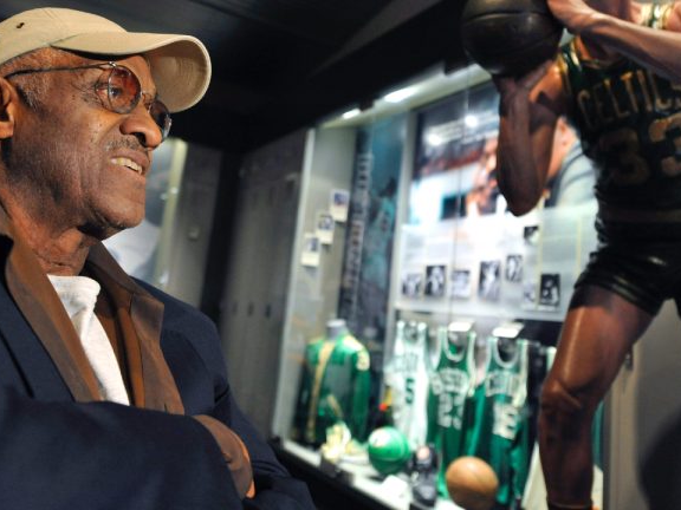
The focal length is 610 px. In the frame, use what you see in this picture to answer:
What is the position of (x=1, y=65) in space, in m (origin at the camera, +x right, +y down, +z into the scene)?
(-0.56, -0.31, 0.99)

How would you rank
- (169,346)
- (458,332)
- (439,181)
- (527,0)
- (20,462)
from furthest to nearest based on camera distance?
(439,181), (458,332), (527,0), (169,346), (20,462)

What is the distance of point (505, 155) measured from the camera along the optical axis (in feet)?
6.23

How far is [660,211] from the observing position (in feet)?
5.85

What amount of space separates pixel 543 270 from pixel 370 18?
2.20 meters

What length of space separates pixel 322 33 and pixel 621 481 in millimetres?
3442

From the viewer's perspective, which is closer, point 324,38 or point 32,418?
point 32,418

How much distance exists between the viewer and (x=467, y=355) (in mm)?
3438

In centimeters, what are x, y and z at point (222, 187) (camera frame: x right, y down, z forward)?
(-115, -67, 594)

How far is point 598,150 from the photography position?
191 centimetres

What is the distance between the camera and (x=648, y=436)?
230 cm

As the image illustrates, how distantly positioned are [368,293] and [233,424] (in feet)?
10.7

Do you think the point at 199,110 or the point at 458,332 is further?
the point at 199,110

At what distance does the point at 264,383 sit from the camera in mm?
4881

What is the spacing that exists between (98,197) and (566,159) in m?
2.65

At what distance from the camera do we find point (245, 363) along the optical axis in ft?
17.1

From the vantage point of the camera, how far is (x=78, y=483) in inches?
23.0

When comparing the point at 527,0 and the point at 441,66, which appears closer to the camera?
the point at 527,0

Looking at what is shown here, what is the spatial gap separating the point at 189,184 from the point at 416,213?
251 centimetres

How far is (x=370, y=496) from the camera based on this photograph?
3.24m

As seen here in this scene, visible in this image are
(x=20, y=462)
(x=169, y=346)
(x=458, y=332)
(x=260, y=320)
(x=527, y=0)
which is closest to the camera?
(x=20, y=462)

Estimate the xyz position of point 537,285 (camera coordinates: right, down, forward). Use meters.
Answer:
(0.99, 0.15, 3.12)

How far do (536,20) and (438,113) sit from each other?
8.43ft
